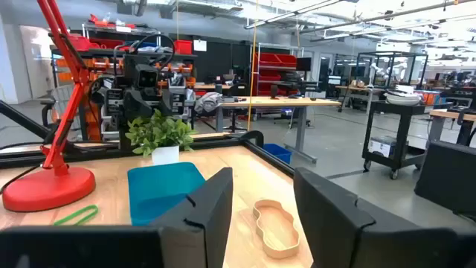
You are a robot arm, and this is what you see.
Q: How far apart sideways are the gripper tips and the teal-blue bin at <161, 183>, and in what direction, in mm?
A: 170 mm to the left
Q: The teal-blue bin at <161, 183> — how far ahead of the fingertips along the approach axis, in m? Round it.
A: 0.33 m
